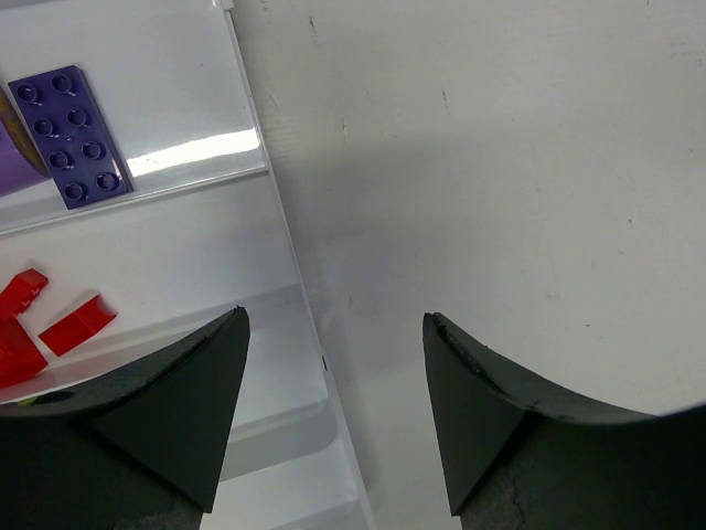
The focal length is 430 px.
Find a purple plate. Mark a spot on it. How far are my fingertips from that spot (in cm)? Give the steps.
Where the fingertips would meet: at (334, 319), depth ≈ 14.9 cm
Purple plate: at (71, 133), depth ≈ 21.1 cm
Ahead = object depth - fingertip depth = 21.1 - 14.9 = 6.2 cm
Right of the fingertips ≈ -13.3 cm
Down from the fingertips ≈ -8.4 cm
Total distance = sqrt(ahead^2 + right^2 + down^2) = sqrt(6.2^2 + (-13.3)^2 + (-8.4)^2) = 16.9 cm
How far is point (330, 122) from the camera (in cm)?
24.7
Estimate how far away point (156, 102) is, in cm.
22.3
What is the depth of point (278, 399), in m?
0.272
